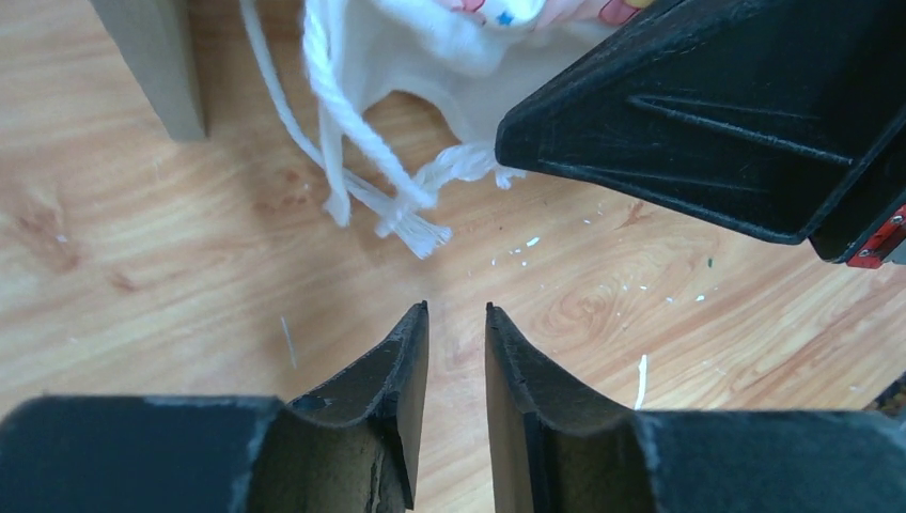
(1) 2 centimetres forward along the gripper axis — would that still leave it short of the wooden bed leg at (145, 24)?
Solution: yes
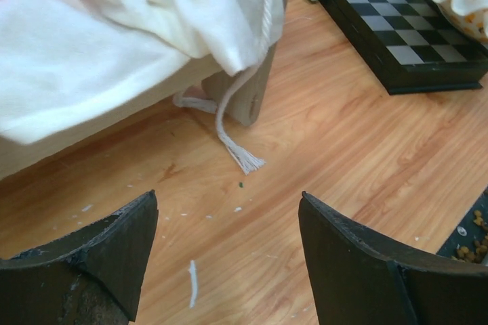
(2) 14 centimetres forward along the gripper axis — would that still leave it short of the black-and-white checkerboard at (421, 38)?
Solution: yes
